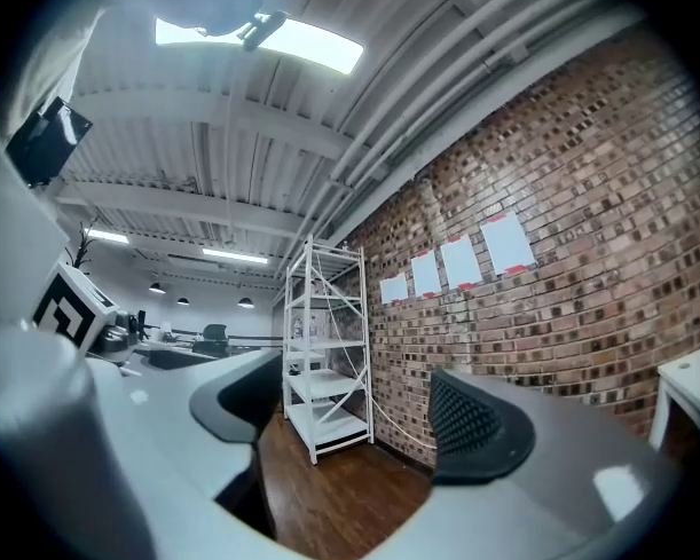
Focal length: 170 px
- Does the surface at x=371, y=349 appear deeper in the image than the surface at x=437, y=167? (yes/no)
= Yes
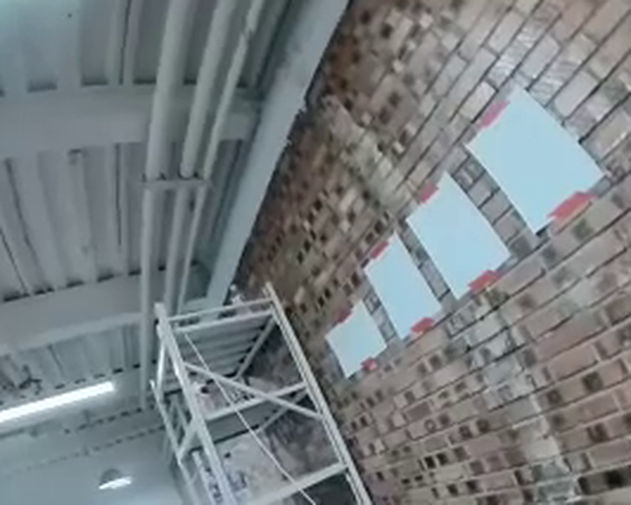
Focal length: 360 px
- Does the surface at x=423, y=145 appear deeper in the image than the surface at x=98, y=209? (yes/no)
= No
